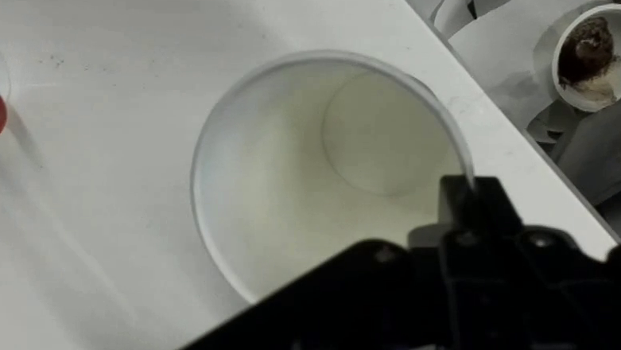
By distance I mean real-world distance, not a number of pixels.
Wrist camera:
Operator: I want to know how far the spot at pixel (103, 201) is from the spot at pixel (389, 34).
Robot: Approximately 28.7 cm
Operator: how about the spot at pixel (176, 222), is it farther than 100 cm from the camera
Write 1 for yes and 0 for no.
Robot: 0
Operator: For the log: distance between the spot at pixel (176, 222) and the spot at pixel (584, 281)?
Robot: Approximately 42.7 cm
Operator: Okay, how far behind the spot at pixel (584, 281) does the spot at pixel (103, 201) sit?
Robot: Approximately 42.0 cm
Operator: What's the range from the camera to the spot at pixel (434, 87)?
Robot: Approximately 39.9 cm
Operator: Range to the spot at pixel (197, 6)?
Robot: Approximately 45.6 cm
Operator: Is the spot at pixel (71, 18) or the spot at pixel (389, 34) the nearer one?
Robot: The spot at pixel (389, 34)
